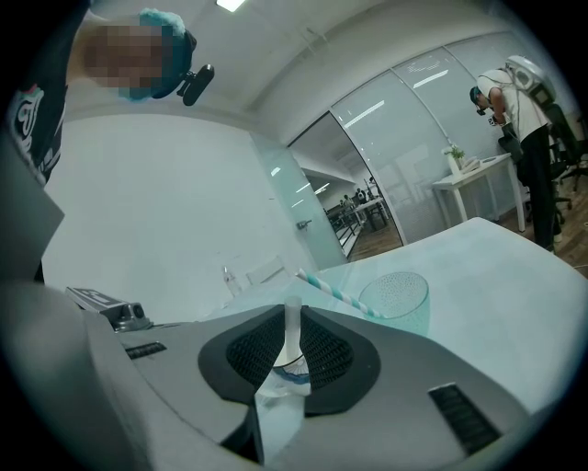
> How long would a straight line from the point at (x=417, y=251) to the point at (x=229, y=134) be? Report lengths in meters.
1.86 m
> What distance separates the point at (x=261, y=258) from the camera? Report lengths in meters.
1.07 m
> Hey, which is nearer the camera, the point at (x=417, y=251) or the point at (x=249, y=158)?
the point at (x=417, y=251)
